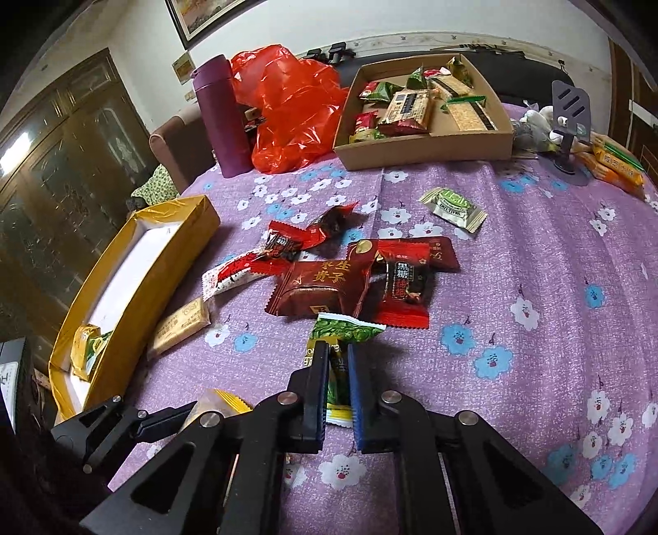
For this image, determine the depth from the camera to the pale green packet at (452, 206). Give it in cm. 18.7 centimeters
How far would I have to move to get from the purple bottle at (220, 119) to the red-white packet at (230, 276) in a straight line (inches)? 11.5 inches
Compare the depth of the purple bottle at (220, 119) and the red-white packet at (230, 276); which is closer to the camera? the red-white packet
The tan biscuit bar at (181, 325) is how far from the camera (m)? 0.194 meters
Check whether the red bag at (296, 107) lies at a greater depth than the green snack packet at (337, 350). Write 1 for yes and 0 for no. 1
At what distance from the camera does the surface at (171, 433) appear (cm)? 12.1 centimeters
